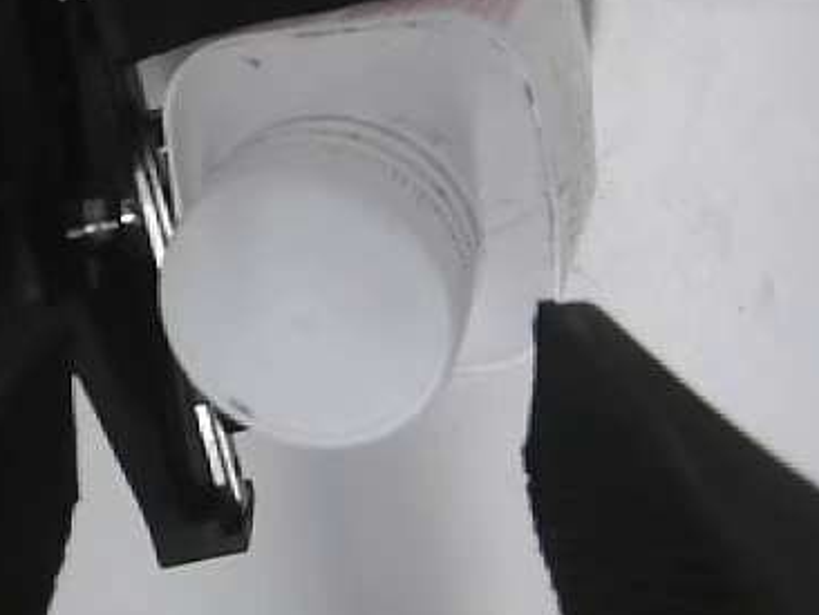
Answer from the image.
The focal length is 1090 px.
In the wrist camera image, pointing straight at the bottle near [497, 121] requires the gripper to move up.
Measured from the fingertips, the cap near [305, 298] is 2.2 centimetres away.
Taken left-right from the claw, the bottle near [497, 121] is located 2.9 centimetres right.
The estimated depth of the bottle near [497, 121] from the camera is 16.1 centimetres.
